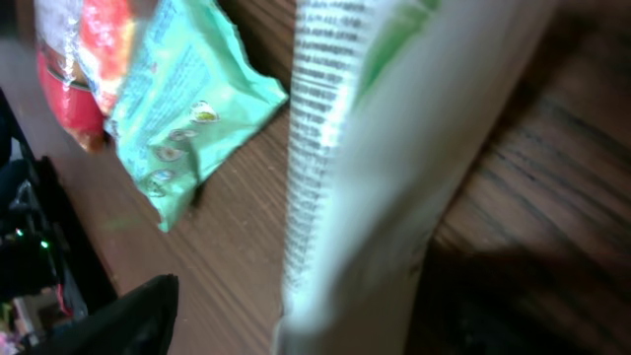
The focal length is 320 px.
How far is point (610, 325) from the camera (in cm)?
7.5
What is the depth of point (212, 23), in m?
0.12
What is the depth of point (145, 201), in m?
0.24
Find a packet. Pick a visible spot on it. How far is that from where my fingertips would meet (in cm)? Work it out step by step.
Where the fingertips would meet: at (312, 293), depth ≈ 9.5 cm
Packet: at (198, 102), depth ≈ 12.8 cm
Forward = object depth - fingertip depth = 12.8 - 9.5 = 3.3 cm
Right of the fingertips ≈ -4.5 cm
Down from the fingertips ≈ -6.4 cm
Straight-line distance = sqrt(forward^2 + right^2 + down^2) = sqrt(3.3^2 + (-4.5)^2 + (-6.4)^2) = 8.5 cm
